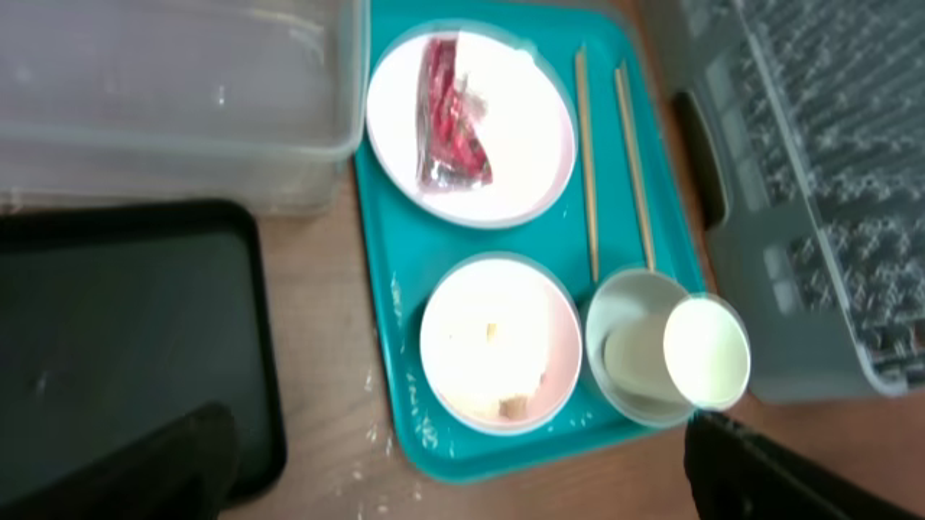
Is it true that advancing the gripper 4 in would make its fingertips overshoot the black tray at pixel <136, 341>?

No

On which side of the black tray at pixel <136, 341> do the gripper's jaws appear in the photo, left or right?

Right

Quick one: left or right to line the gripper up with the teal tray at pixel <415, 244>?

Left

Tell me if the teal tray at pixel <415, 244> is up or down from the black tray at pixel <136, 341> in this photo.

Up

moving the gripper 6 in forward: do the fingertips end up past the teal tray at pixel <415, 244>?

No

